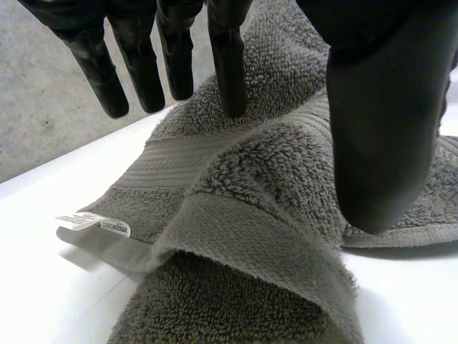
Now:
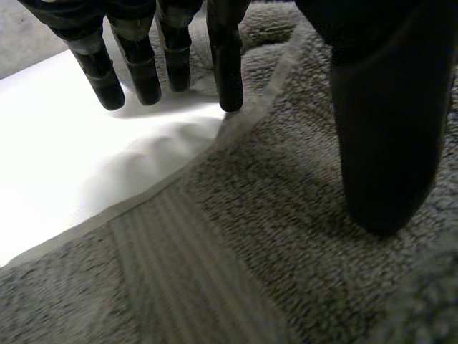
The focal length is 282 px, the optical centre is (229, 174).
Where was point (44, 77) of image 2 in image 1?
[55, 175]
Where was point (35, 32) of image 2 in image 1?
[56, 133]
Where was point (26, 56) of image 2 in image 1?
[44, 154]
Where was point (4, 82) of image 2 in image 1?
[18, 179]
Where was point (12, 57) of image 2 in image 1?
[31, 155]
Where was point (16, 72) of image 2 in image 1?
[32, 169]
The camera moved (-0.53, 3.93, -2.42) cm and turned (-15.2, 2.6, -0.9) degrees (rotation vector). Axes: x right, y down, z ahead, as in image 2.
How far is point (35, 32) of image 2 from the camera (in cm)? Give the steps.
Match in image 1: (56, 133)
Lens distortion: small
Without the rotation = (56, 133) rotated by (15.2, -2.6, 0.9) degrees = (24, 46)
Parallax in y = 46 − 32 = 14 px
Pixels from centre = 46 − 174 = -128 px
Depth = (focal length × move down − pixels from centre × move ahead) / parallax = (282 × 3.93 − (-128) × (-2.42)) / 14 = (1108.26 − 309.76) / 14 = 798.5 / 14 = 57.0 cm
